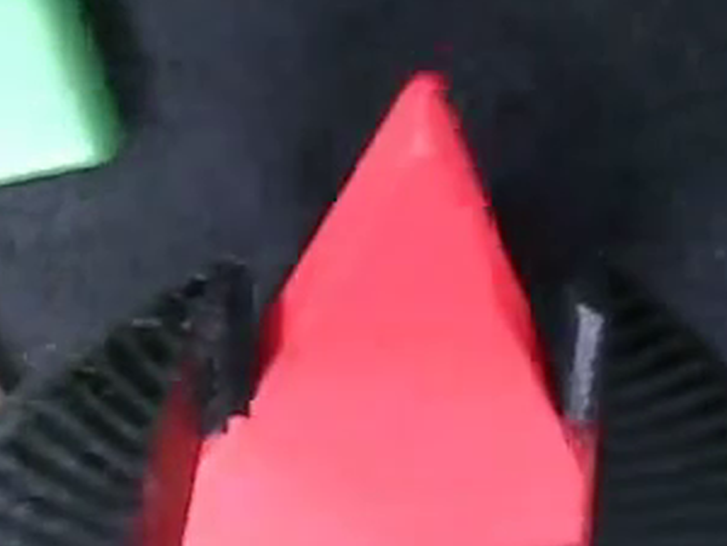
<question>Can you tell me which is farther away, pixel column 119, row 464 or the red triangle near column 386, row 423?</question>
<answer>The red triangle near column 386, row 423 is the more distant one.</answer>
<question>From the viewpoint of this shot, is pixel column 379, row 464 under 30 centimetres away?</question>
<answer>Yes.</answer>
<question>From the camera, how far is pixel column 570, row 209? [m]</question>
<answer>Roughly 0.127 metres from the viewpoint.</answer>
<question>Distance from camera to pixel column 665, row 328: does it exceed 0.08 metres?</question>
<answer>Yes.</answer>
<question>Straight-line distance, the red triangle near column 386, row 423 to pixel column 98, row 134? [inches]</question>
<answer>Somewhere around 1.8 inches.</answer>
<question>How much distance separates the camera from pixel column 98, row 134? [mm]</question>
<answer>It's 122 millimetres away.</answer>
